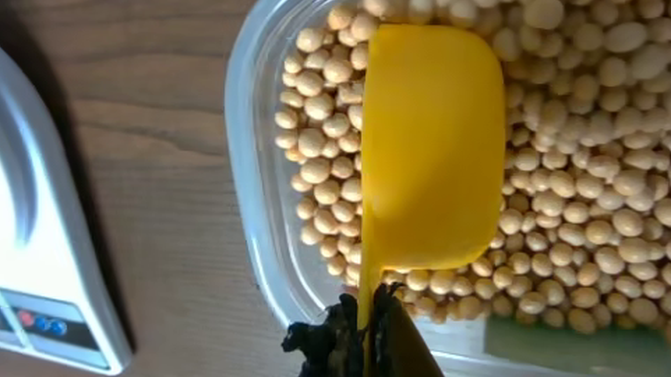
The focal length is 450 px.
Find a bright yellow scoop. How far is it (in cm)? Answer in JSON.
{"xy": [433, 145], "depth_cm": 10.1}
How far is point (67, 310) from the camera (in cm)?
25.4
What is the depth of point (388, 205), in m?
0.099
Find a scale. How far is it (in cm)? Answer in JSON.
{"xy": [9, 278], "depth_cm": 25.9}
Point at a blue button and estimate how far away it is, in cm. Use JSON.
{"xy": [57, 326], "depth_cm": 26.6}
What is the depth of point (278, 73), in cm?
11.3
